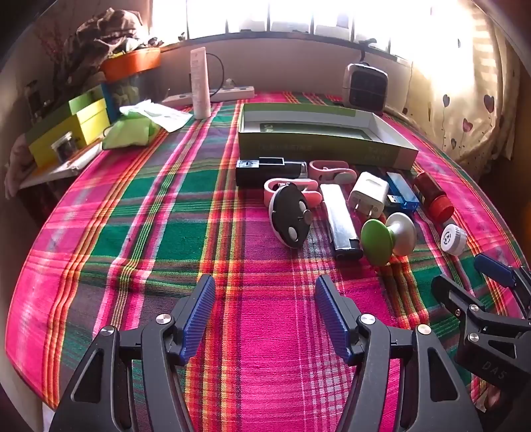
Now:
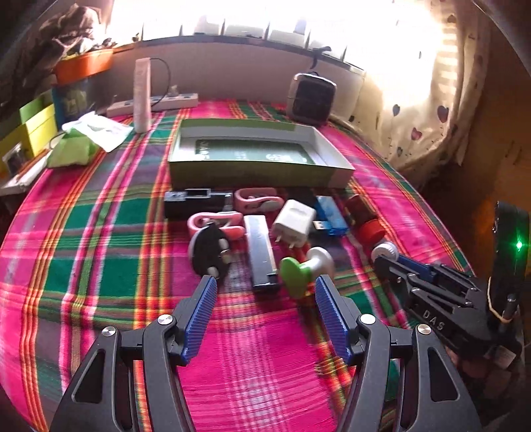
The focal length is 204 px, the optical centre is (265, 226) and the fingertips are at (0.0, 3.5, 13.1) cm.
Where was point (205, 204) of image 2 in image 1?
[280, 171]
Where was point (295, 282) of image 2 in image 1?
[380, 245]
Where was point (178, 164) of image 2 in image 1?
[247, 136]
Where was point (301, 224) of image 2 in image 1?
[378, 193]
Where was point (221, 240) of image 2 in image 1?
[300, 202]
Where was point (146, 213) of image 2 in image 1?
[214, 182]
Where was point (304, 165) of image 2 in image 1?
[372, 142]
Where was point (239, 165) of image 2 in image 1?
[309, 140]
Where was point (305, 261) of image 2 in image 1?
[387, 226]
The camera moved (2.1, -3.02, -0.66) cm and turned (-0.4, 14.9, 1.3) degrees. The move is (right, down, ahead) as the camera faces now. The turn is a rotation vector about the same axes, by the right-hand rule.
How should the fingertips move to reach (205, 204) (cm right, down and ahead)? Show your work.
In image 1: (280, 171)
Lens distortion: small
Without the rotation = (280, 171) rotated by (0.4, -14.9, -1.3) degrees = (225, 169)
Shift in y = 169 - 204 = -35 px
Pixels from centre = 169 - 226 = -57 px
Depth = (focal length * move down - pixels from centre * move ahead) / shift = (204 * (-3.02) - (-57) * (-0.66)) / (-35) = (-616.08 - 37.62) / (-35) = -653.7 / (-35) = 18.7 cm
Right of the camera = (x - centre x) * depth / focal length = (205 - 265) * 18.7 / 204 = -5.5 cm
Down from the camera = (y - centre y) * depth / focal length = (204 - 226) * 18.7 / 204 = -2.0 cm
Offset = (right, down, depth) - fingertips = (-5.5, -2.0, 18.7) - (0.0, 3.5, 13.1) = (-5.5, -5.5, 5.6) cm
If I closed now, would that point be between the fingertips? no
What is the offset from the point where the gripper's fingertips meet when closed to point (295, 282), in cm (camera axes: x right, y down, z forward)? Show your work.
In image 1: (380, 245)
Lens distortion: noticeable, but triangulation still works here
Without the rotation = (380, 245) rotated by (0.4, -14.9, -1.3) degrees = (318, 240)
Shift in y = 240 - 282 = -42 px
Pixels from centre = 240 - 226 = 14 px
Depth = (focal length * move down - pixels from centre * move ahead) / shift = (204 * (-3.02) - 14 * (-0.66)) / (-42) = (-616.08 - (-9.24)) / (-42) = -606.84 / (-42) = 14.4 cm
Right of the camera: about 2.3 cm
Down from the camera: about 4.2 cm
Offset = (right, down, depth) - fingertips = (2.3, 4.2, 14.4) - (0.0, 3.5, 13.1) = (2.3, 0.7, 1.3) cm
If I closed now, would that point be between the fingertips? maybe
